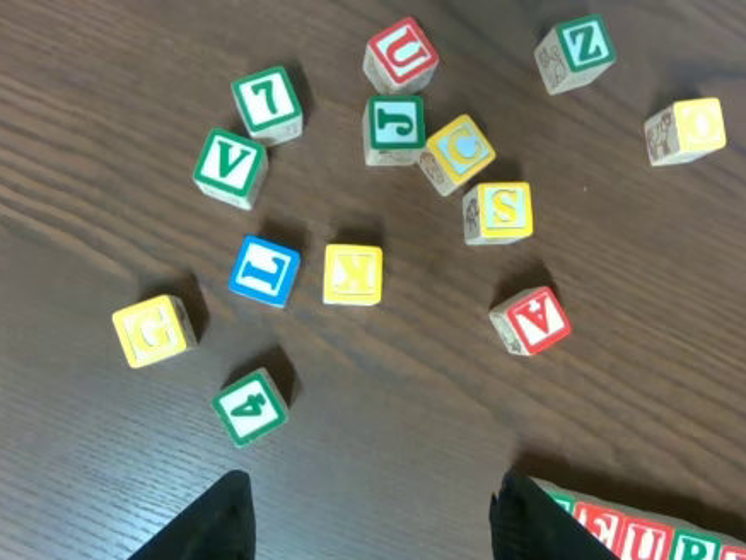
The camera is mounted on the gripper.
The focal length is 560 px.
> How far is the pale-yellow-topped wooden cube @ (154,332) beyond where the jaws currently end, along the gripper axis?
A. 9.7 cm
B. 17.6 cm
B
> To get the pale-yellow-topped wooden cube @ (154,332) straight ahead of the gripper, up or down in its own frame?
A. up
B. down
B
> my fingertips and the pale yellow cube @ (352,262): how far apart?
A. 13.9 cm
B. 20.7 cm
B
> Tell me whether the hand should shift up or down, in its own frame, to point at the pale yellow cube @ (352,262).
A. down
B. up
A
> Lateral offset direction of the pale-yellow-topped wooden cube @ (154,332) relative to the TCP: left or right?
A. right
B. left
B
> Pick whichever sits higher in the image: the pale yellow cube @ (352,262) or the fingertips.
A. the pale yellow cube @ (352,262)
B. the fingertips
A
